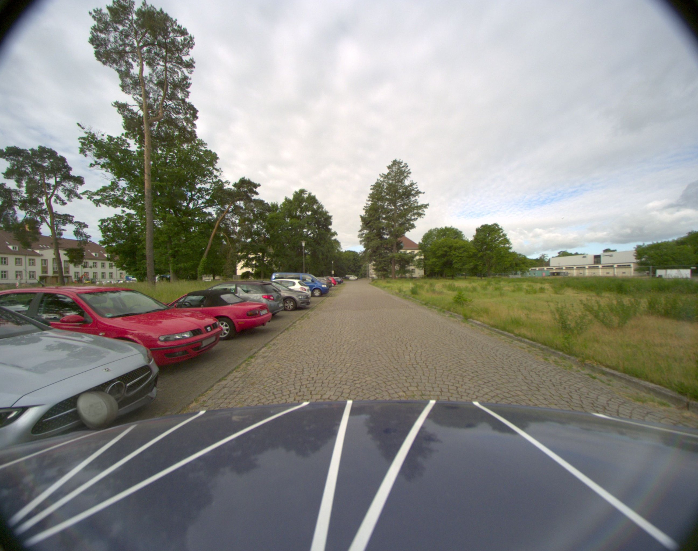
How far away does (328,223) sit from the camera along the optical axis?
6982 cm

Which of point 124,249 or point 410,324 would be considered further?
point 124,249

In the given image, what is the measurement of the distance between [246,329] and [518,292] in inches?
804

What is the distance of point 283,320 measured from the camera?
984 cm

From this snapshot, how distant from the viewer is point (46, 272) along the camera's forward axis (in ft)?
251

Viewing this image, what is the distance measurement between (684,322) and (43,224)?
6532 centimetres

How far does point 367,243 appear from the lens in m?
62.2

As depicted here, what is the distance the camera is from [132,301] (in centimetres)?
506

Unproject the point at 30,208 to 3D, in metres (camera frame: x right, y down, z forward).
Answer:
(-46.82, -10.19, 35.89)

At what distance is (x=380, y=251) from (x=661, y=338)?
54.5m

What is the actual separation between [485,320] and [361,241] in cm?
5880

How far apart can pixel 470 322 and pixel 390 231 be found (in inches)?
2204

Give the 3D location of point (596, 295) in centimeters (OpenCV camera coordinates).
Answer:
(1412, 98, 1408)

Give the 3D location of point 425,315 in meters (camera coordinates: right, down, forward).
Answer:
(3.16, 1.59, 10.31)

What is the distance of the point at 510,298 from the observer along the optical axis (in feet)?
50.8

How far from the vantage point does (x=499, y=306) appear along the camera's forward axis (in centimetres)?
1170

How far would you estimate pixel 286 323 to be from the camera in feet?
29.8

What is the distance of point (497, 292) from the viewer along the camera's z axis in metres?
18.6

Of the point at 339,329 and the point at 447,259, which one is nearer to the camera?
the point at 339,329

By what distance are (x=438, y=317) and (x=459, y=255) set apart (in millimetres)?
54141

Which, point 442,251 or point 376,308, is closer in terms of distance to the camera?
point 376,308

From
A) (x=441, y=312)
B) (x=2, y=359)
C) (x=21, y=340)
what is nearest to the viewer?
(x=2, y=359)

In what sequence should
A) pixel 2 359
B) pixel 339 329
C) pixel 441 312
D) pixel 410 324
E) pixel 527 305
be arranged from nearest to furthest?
pixel 2 359 < pixel 339 329 < pixel 410 324 < pixel 441 312 < pixel 527 305
